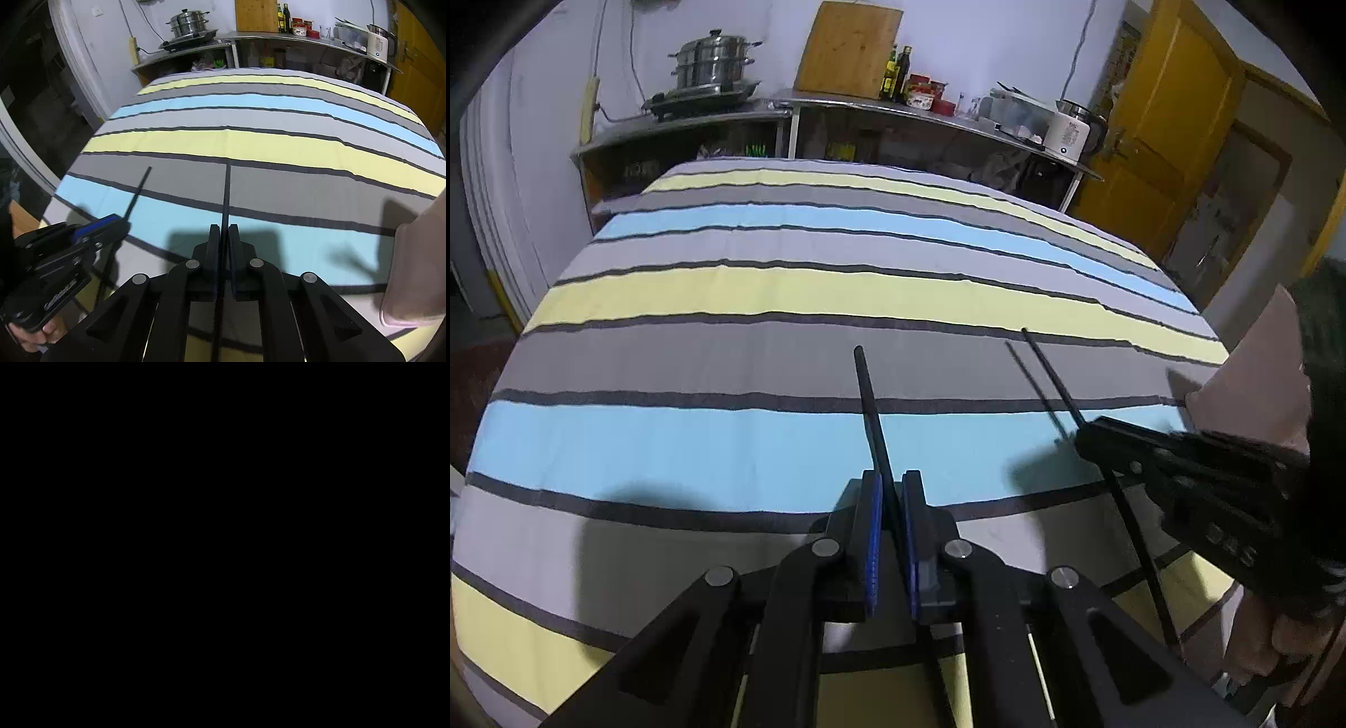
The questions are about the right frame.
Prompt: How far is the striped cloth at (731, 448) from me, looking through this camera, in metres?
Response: 0.123 m.

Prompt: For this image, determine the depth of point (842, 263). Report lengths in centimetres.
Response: 20.9 cm.

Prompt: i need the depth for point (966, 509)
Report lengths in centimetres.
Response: 12.9 cm.

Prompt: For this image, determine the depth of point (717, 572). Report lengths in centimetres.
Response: 6.7 cm.

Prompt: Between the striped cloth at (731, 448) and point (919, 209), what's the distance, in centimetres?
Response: 27.2 cm.

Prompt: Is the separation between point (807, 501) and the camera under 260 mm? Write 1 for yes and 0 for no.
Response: 1

